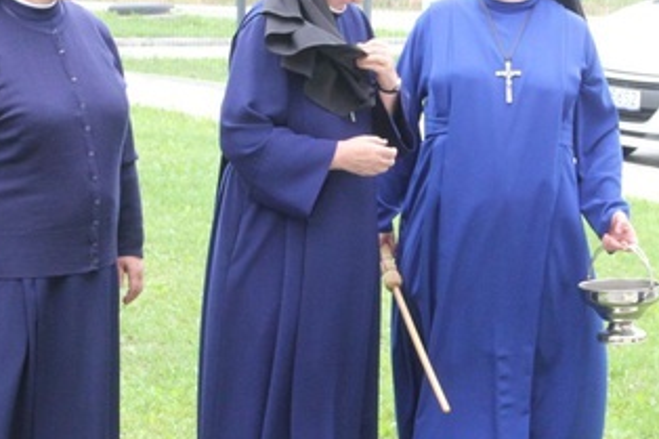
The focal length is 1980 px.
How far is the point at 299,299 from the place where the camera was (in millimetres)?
5807

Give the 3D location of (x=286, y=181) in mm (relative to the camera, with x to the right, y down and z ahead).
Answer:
(-123, -109, 5699)

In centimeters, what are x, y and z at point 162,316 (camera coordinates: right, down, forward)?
(-75, 43, 896)

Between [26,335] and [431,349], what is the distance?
1282mm

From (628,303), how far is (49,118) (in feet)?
5.80

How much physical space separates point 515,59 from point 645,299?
0.84m

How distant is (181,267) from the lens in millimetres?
9907

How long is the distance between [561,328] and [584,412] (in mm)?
280

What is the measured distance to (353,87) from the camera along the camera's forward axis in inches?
229

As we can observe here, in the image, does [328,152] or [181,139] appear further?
[181,139]

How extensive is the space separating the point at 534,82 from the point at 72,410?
169cm

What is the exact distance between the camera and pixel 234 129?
5.74m

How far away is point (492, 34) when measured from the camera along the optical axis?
6047 mm

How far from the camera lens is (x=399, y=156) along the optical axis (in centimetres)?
616

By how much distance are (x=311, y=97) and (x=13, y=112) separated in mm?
873

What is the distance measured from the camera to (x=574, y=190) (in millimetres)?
6134

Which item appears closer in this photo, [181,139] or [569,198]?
[569,198]

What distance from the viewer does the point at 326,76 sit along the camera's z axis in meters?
5.78

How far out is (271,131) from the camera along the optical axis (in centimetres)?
573

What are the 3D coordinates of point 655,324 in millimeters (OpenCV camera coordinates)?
(1524, 492, 9164)
